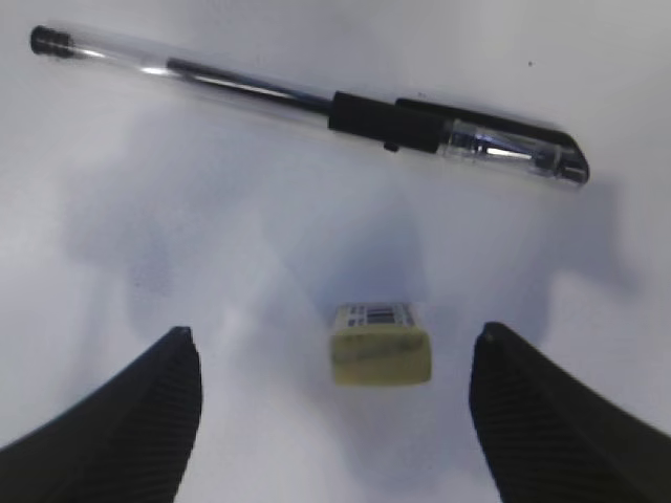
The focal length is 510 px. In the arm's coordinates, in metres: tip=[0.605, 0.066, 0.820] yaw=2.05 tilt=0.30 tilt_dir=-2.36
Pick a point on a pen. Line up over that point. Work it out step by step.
Pen: at (316, 102)
Spot straight below the gripper: (332, 340)
Gap right in the picture: about -0.006 m
Gap up in the picture: about 0.057 m
Picture right, in the arm's axes = (cos(yaw), sin(yaw)) = (cos(2.05), sin(2.05)) = (-0.461, 0.887)
Picture up, in the arm's axes = (-sin(yaw), cos(yaw)) = (-0.887, -0.461)
Move = gap right * picture right + gap up * picture up = -0.006 * (-0.461, 0.887) + 0.057 * (-0.887, -0.461) = (-0.048, -0.032) m
Target = tip + move = (0.605, 0.066) + (-0.048, -0.032) = (0.557, 0.034) m
Distance to move = sqrt((-0.048)^2 + (-0.032)^2) = 0.058 m
Already lined up (within 0.02 m)? 0.058 >= 0.02, so no
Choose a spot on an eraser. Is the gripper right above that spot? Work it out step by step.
Eraser: at (383, 344)
Spot straight below the gripper: (332, 340)
Gap right in the picture: about 0.012 m
Gap up in the picture: about 0.002 m
Picture right, in the arm's axes = (cos(yaw), sin(yaw)) = (cos(2.05), sin(2.05)) = (-0.461, 0.887)
Picture up, in the arm's axes = (-sin(yaw), cos(yaw)) = (-0.887, -0.461)
Move = gap right * picture right + gap up * picture up = 0.012 * (-0.461, 0.887) + 0.002 * (-0.887, -0.461) = (-0.007, 0.010) m
Target = tip + move = (0.605, 0.066) + (-0.007, 0.010) = (0.598, 0.076) m
Distance to move = sqrt((-0.007)^2 + 0.010^2) = 0.012 m
Lined up (within 0.02 m)? 0.012 < 0.02, so yes
